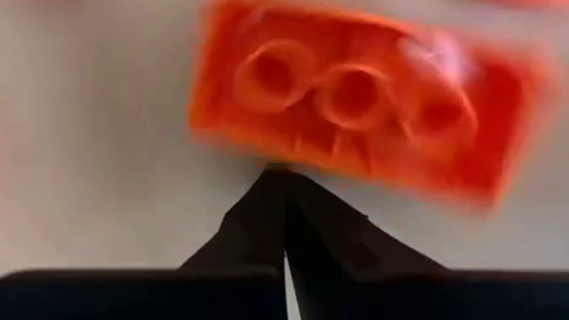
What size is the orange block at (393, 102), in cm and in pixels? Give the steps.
Actual size: about 7.7 cm
Opposite edges: (201, 59), (527, 132)
Size in the image = sqrt((527 - 201)^2 + (132 - 59)^2) = 334 px
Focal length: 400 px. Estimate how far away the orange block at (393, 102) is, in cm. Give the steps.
Distance from the camera = focal length * actual size / size in the image = 400 * 7.7 / 334 = 9.2 cm
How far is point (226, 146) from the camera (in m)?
0.102
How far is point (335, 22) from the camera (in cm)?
9.0
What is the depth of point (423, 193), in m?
0.098
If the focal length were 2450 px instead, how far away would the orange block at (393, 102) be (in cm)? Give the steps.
Distance from the camera = focal length * actual size / size in the image = 2450 * 7.7 / 334 = 56.5 cm
